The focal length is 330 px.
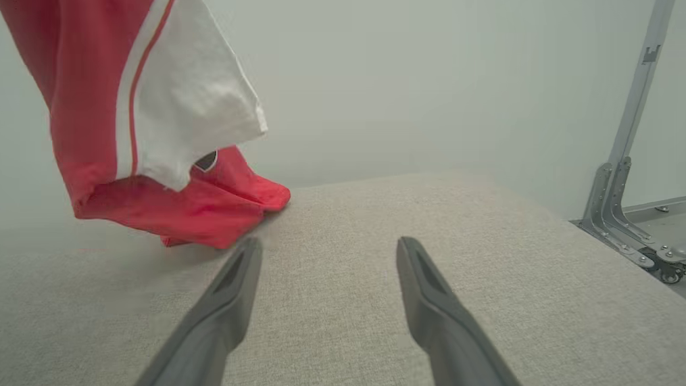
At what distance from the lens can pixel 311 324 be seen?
9.39 inches

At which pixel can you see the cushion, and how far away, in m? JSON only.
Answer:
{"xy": [531, 270], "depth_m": 0.297}

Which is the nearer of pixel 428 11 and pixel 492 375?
pixel 492 375

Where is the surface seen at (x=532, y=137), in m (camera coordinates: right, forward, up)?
(0.425, 0.783, 0.124)

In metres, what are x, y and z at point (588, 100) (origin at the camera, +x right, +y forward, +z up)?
(0.542, 0.775, 0.204)

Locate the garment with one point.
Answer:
(92, 68)

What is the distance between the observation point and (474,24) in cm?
65.0

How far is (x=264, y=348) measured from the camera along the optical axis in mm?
219

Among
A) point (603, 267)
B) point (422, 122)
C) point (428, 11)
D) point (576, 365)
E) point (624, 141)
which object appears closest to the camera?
point (576, 365)

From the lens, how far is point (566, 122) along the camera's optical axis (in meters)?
0.786

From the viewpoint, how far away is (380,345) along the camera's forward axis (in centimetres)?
22.3

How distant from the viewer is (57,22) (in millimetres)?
163

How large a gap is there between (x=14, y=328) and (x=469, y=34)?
0.764 metres

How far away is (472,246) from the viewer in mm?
330

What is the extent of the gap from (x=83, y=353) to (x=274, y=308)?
0.137 meters

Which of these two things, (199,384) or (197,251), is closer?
(199,384)

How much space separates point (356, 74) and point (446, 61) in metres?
0.178

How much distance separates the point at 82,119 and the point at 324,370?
8.01 inches

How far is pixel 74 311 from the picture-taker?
0.823 feet
